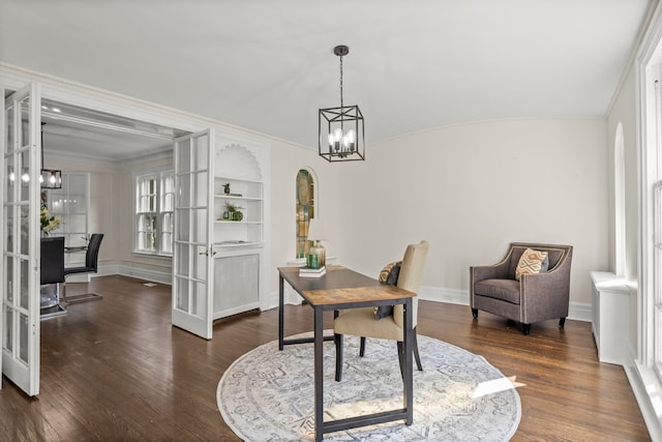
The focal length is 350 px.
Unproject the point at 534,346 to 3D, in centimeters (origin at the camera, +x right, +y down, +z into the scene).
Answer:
(195, 120, 334)

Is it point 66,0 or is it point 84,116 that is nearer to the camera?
point 66,0

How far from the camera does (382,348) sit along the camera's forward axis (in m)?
3.25

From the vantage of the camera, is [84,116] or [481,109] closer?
[84,116]

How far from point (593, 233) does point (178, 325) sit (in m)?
4.98

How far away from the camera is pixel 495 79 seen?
3.34 meters

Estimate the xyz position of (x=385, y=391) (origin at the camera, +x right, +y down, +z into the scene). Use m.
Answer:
(0.38, 1.20, 2.45)

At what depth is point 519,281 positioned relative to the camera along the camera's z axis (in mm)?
3766

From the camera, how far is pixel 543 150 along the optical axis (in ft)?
14.6

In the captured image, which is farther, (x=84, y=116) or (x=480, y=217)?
(x=480, y=217)

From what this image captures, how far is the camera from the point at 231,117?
4227 mm

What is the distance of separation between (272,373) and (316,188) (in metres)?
3.56

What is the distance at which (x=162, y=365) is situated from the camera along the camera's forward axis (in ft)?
9.49

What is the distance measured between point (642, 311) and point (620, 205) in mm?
1794

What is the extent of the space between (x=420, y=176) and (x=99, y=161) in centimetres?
655

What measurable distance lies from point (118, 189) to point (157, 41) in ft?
20.0

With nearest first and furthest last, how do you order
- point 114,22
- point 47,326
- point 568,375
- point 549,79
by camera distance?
point 114,22 < point 568,375 < point 549,79 < point 47,326

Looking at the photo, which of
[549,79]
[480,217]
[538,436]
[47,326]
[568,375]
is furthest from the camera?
[480,217]

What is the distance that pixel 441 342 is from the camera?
346cm

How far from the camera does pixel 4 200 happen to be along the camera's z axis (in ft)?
8.55

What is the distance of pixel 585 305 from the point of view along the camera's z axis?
13.8 ft

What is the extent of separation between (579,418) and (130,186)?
8.08 meters

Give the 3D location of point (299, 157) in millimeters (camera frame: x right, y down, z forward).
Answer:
(-496, -993, 5484)
